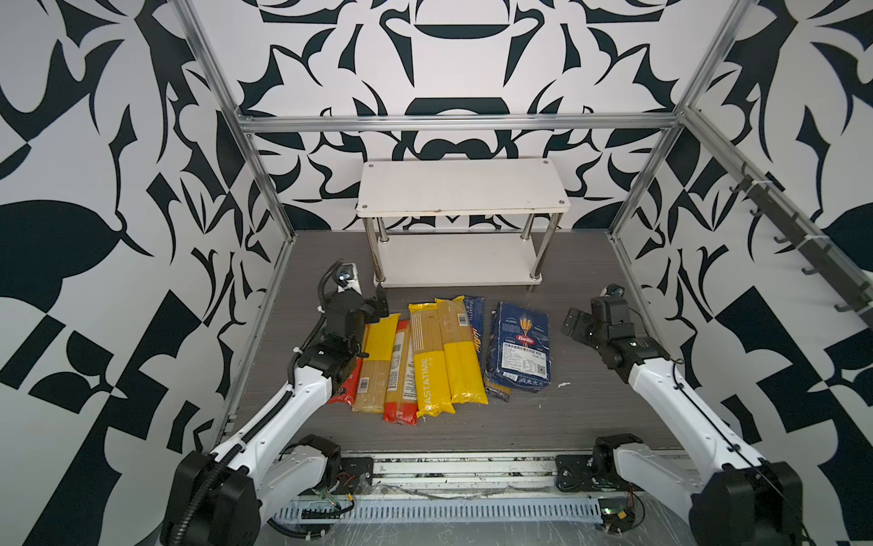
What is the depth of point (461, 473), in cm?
76.2
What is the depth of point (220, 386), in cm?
89.0
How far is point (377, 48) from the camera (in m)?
0.82
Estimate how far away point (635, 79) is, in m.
0.88
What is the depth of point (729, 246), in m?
0.80
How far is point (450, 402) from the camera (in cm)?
81.0
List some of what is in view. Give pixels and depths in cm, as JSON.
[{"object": "white cable duct", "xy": [281, 513], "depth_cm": 71.0}]
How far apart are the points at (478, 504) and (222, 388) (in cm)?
68.8
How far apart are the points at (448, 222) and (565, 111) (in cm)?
51.0
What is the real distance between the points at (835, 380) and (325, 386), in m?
0.85
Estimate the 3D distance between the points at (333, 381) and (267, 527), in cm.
39.0
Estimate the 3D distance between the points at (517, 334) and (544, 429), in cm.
22.9
